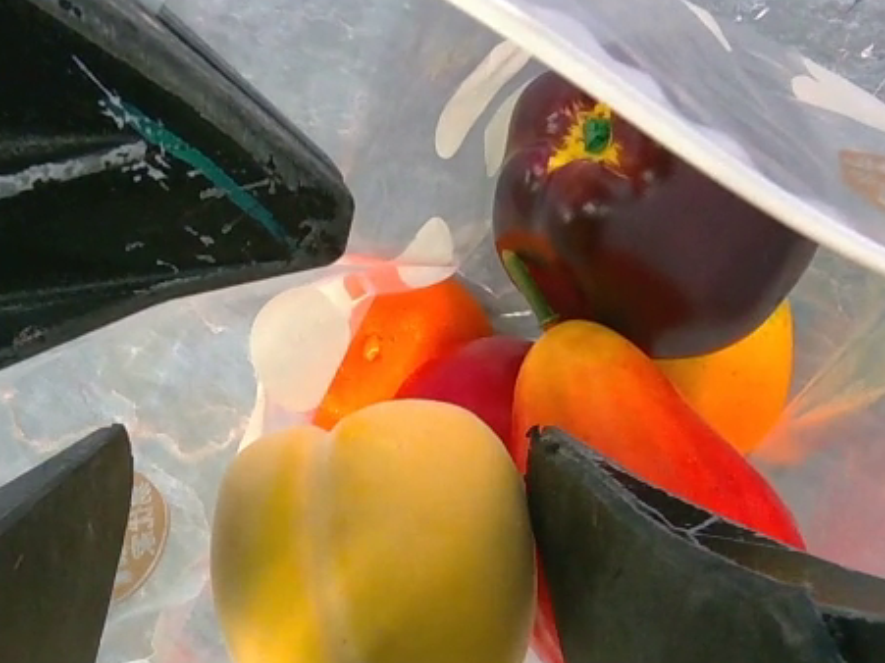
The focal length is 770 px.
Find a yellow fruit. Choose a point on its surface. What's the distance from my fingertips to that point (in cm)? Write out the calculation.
Where the fingertips would meet: pixel (326, 436), depth ≈ 14.9 cm
Yellow fruit: pixel (371, 558), depth ≈ 12.2 cm
Ahead = object depth − fingertip depth = 12.2 − 14.9 = -2.7 cm
Right of the fingertips ≈ 0.8 cm
Down from the fingertips ≈ 1.6 cm
Straight-line distance = √(ahead² + right² + down²) = √((-2.7)² + 0.8² + 1.6²) = 3.2 cm
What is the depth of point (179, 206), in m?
0.095
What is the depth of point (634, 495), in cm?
10.6
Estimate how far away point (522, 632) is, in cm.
13.2
